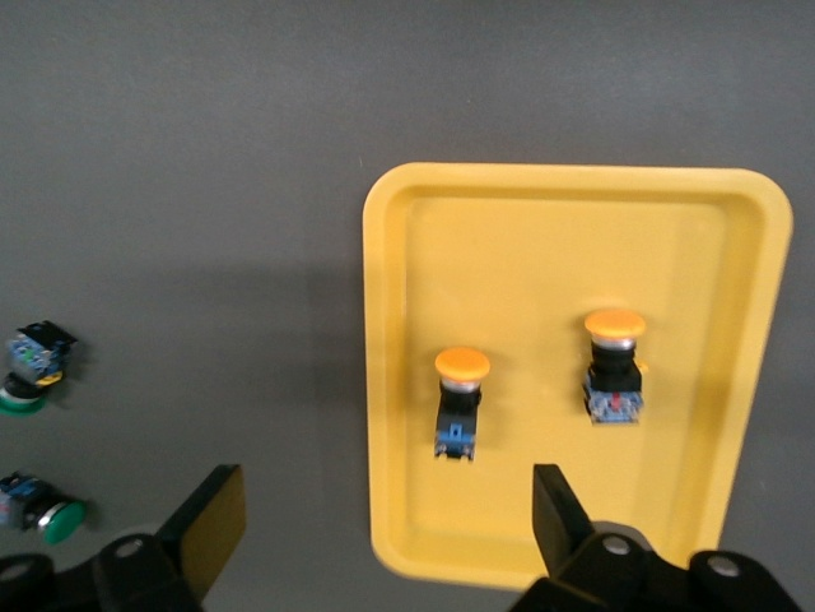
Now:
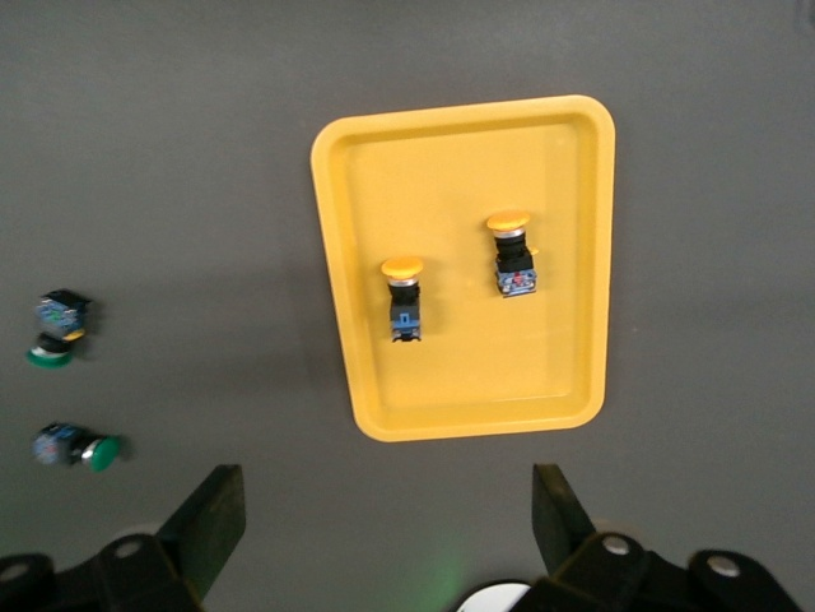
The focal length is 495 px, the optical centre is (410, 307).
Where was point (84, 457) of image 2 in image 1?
[40, 523]
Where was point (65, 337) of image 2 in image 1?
[36, 381]
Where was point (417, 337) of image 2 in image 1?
[467, 454]
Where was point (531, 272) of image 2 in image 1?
[636, 396]
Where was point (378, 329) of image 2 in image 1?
[418, 430]
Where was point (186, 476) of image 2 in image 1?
hidden
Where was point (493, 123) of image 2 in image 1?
[615, 192]
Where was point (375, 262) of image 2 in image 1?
[426, 348]
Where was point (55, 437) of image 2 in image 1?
[10, 495]
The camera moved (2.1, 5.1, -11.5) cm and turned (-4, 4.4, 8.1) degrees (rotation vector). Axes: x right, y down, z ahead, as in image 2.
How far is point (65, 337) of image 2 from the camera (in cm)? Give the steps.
In image 1: (36, 381)
Lens distortion: small
Without the rotation = (36, 381) rotated by (4, -4.4, -8.1) degrees = (-9, 407)
Disparity in x = -9 - 65 = -74 px
Pixels from centre = -9 - 410 = -419 px
Depth = (focal length * move right - pixels from centre * move ahead) / disparity = (495 * 2.1 - (-419) * (-11.5)) / (-74) = (1039.5 - 4818.5) / (-74) = -3779 / (-74) = 51.1 cm
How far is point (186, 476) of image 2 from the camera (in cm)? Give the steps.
In image 1: hidden, so can't triangulate
Estimated depth ≈ 60.5 cm
